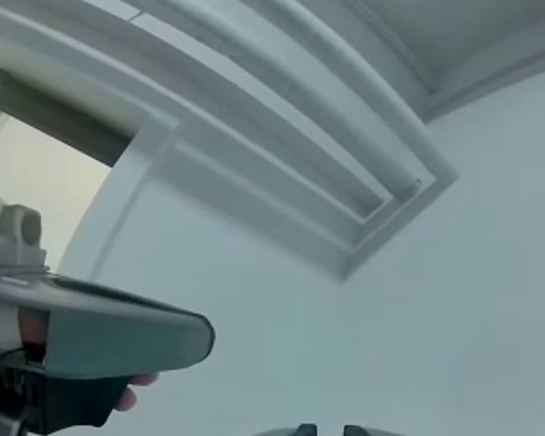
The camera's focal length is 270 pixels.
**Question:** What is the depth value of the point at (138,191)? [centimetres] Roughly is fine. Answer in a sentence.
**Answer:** Looking through the camera, the point at (138,191) is about 97 cm away.

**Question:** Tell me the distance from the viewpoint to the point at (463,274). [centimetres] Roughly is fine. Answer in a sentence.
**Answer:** The z-distance from the camera to the point at (463,274) is 64 cm.

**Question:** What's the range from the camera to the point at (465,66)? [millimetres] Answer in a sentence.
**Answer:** Looking through the camera, the point at (465,66) is about 1506 mm away.

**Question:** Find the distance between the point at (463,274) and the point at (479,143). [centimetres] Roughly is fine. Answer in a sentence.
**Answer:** The real-world distance between the point at (463,274) and the point at (479,143) is approximately 59 cm.

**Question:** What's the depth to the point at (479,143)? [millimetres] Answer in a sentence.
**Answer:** The distance between the lens and the point at (479,143) is 884 mm.

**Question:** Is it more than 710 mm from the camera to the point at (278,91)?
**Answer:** yes

